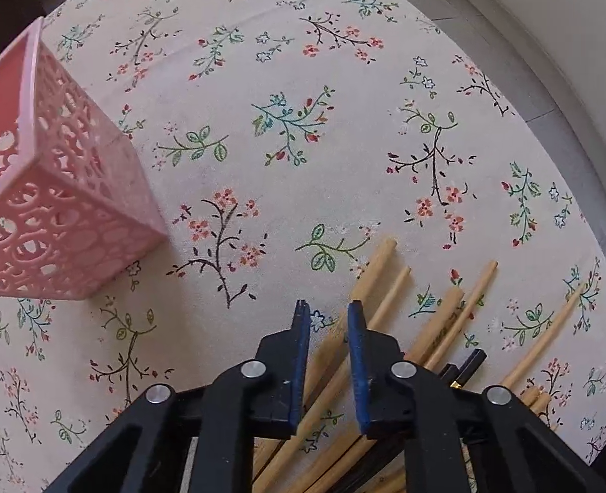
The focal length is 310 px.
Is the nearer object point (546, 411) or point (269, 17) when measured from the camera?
point (546, 411)

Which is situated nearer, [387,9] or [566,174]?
[387,9]

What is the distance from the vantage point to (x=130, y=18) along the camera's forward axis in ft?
0.596

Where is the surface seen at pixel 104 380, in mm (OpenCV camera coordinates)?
(-122, 81, 147)

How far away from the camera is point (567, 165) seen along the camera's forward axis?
0.456 metres

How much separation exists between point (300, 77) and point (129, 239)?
0.449 ft

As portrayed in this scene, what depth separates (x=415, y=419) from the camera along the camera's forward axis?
0.063m

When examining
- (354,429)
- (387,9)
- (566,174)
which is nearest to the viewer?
(354,429)

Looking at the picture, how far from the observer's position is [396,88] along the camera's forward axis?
173 millimetres

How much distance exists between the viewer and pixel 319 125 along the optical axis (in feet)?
0.554

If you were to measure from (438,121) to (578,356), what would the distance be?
0.641ft

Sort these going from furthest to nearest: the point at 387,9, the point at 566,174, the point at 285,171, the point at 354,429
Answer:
1. the point at 566,174
2. the point at 387,9
3. the point at 285,171
4. the point at 354,429

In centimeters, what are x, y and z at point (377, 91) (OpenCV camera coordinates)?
(4.5, -9.6, 17.2)

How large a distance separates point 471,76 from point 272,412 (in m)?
0.234

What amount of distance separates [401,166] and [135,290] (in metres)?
0.166

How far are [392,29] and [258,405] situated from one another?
0.791 ft

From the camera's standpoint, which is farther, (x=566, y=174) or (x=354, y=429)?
(x=566, y=174)

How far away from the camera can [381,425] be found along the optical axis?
0.219 ft

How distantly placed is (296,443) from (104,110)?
0.243 metres

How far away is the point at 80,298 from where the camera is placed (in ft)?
0.493

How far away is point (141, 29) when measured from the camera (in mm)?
182

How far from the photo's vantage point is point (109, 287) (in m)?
0.156

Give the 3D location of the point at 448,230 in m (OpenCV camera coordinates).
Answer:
(0.081, -0.009, 0.159)
